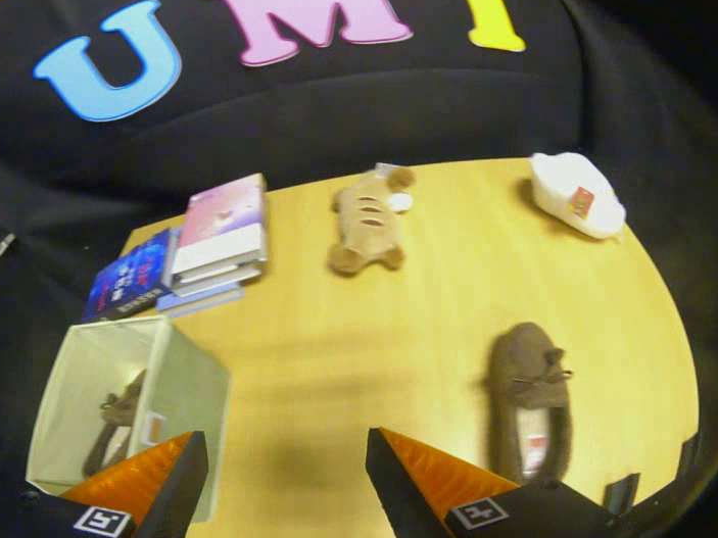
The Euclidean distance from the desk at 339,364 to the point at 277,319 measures 0.136 metres.
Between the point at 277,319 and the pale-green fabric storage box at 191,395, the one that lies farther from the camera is the point at 277,319.
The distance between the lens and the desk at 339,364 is 0.423 metres.
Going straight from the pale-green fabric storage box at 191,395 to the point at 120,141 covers 0.713 metres.
